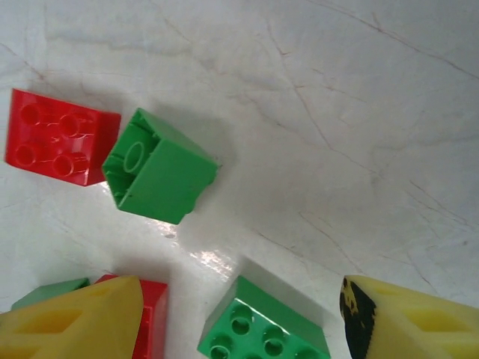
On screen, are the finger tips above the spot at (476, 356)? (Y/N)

Y.

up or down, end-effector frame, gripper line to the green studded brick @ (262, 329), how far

Down: 37 millimeters.

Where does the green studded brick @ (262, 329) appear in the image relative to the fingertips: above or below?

Below.

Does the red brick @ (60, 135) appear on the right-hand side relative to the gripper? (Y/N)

N.

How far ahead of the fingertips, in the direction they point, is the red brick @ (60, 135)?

Approx. 43 millimeters.

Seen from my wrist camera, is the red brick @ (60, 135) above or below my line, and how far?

Up: 37 millimeters.

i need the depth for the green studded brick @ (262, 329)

Approx. 121 millimeters.

